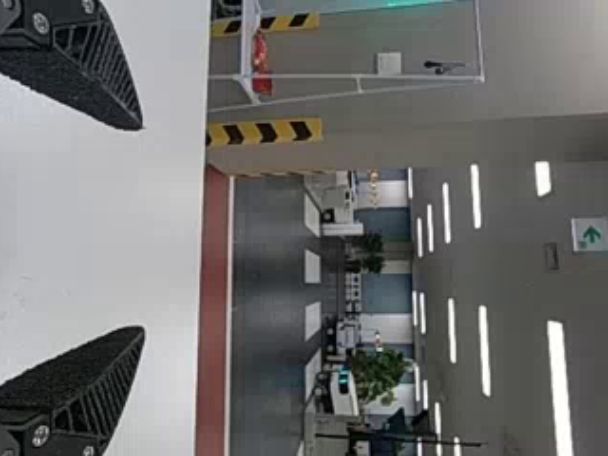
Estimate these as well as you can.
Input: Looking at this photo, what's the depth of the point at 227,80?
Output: From where the picture was taken, the point at 227,80 is about 2.30 meters away.
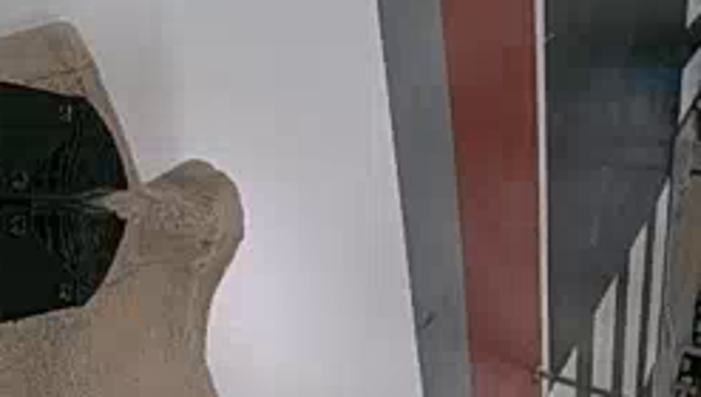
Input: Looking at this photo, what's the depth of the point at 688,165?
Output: From where the picture was taken, the point at 688,165 is about 6.44 meters away.
